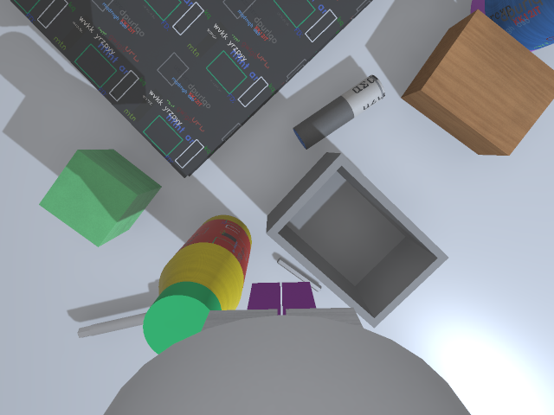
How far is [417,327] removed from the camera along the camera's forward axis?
263mm

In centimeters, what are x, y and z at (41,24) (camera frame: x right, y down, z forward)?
(-15.3, -11.9, 20.1)

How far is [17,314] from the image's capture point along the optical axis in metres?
0.25

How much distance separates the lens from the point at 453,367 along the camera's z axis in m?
0.27

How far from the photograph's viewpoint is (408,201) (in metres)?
0.24

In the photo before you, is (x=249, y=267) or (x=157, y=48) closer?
(x=157, y=48)

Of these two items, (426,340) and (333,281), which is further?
(426,340)

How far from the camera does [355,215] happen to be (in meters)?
0.24

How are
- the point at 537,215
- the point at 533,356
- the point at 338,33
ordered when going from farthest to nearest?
the point at 533,356 > the point at 537,215 > the point at 338,33

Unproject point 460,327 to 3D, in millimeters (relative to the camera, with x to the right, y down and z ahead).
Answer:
(155, 101, 263)

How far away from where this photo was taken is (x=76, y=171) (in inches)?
7.50

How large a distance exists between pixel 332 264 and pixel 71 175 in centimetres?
19.1

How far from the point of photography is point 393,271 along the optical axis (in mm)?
225

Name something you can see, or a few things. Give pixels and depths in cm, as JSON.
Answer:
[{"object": "block", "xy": [99, 194], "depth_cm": 19.3}, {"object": "bottle", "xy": [199, 282], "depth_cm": 14.0}, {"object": "battery", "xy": [339, 111], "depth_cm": 21.1}, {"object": "bin", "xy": [353, 239], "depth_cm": 24.4}]

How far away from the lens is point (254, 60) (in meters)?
0.21

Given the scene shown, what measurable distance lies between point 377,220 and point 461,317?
0.376ft

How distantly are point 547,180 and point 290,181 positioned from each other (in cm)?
19.9

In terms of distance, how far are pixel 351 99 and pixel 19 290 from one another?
0.30 meters
